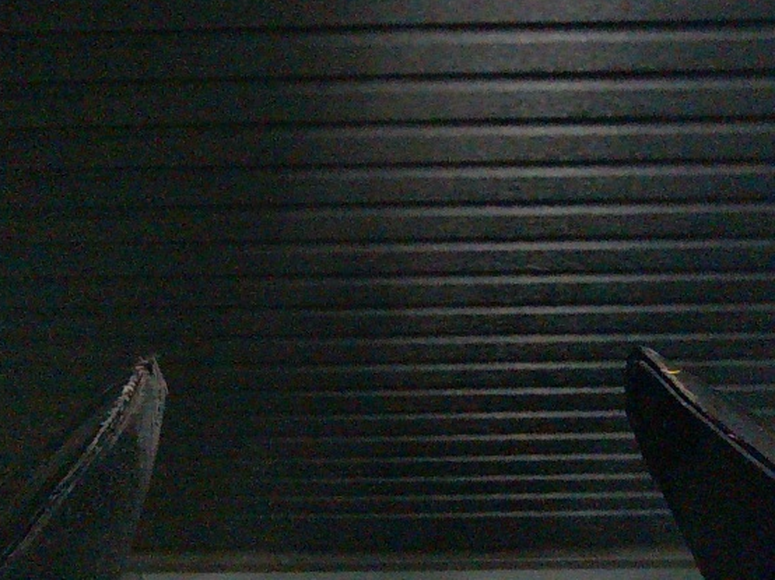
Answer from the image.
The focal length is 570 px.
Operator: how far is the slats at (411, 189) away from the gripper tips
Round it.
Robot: 8 inches
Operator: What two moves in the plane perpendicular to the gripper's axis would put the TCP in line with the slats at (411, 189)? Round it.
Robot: right: 1 inch, down: 2 inches
